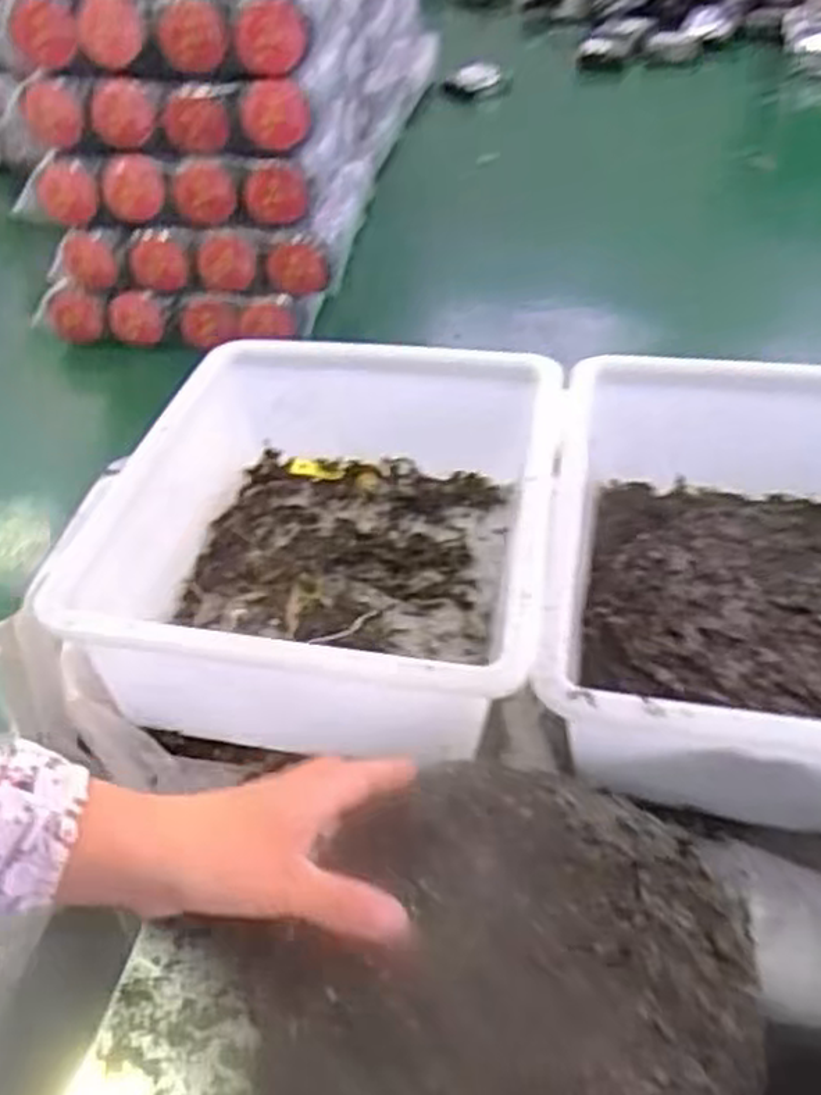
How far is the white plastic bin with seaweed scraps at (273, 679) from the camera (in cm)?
69.2
